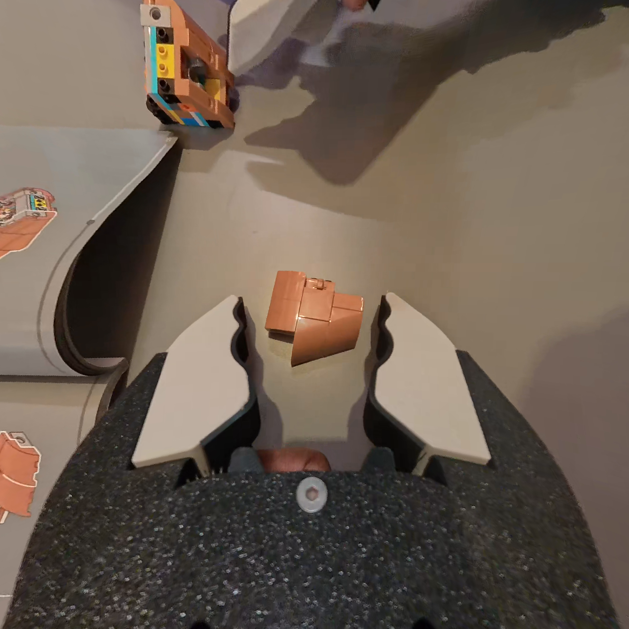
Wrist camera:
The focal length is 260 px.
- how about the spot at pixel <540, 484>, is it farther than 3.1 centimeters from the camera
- yes
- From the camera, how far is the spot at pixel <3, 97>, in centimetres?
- Its depth is about 18.2 centimeters.
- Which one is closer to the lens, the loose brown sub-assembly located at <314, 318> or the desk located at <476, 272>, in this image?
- The loose brown sub-assembly is closer.
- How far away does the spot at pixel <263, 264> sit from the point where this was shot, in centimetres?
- Around 15.6 centimeters.
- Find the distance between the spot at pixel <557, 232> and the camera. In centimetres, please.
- Estimated at 16.4 centimeters.
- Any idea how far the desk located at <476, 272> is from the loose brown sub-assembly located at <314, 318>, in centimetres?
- roughly 10.3 centimeters
